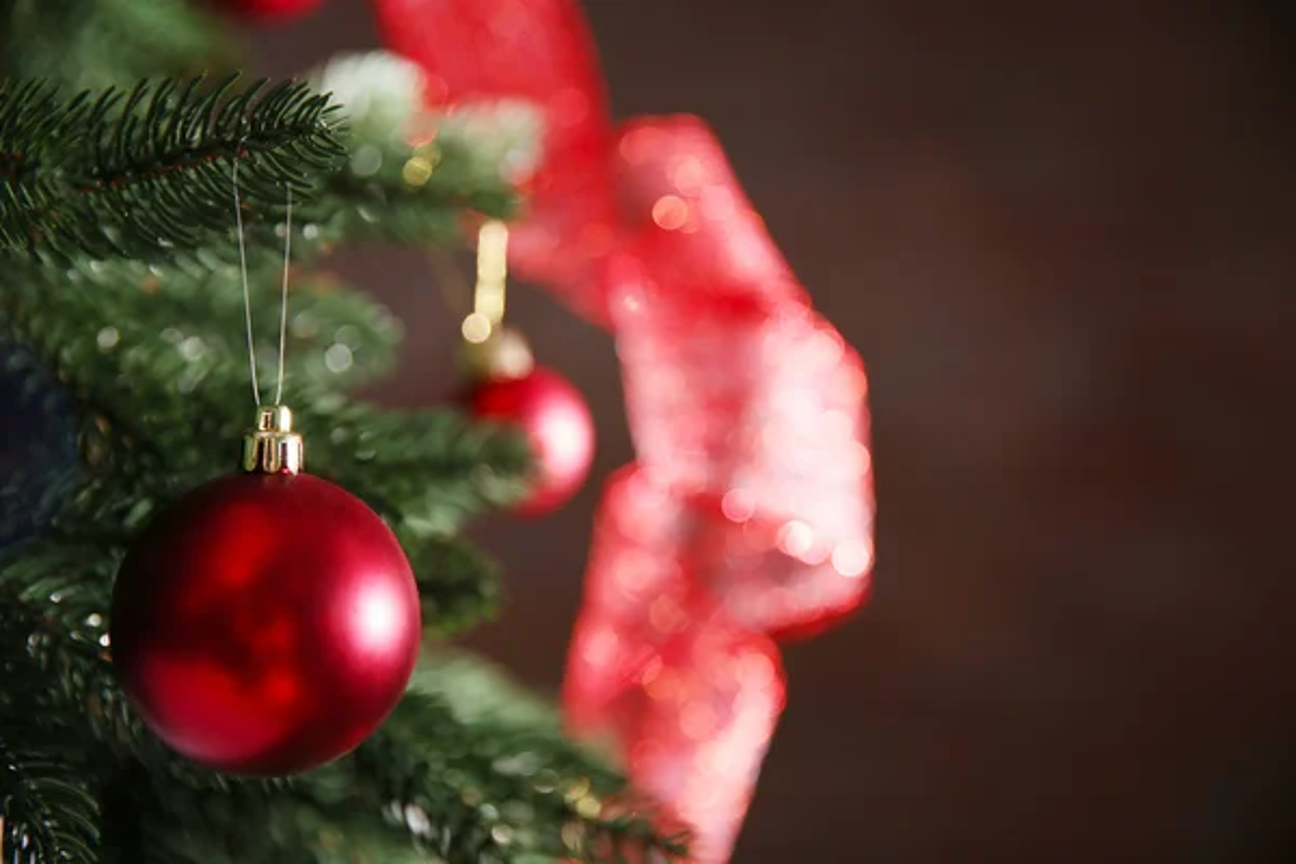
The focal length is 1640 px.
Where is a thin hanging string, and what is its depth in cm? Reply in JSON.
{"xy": [245, 281], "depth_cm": 32.4}
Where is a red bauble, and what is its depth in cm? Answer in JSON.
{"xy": [266, 623], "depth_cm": 30.8}
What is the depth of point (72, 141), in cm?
32.5
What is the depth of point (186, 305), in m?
0.472
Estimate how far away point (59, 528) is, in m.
0.379
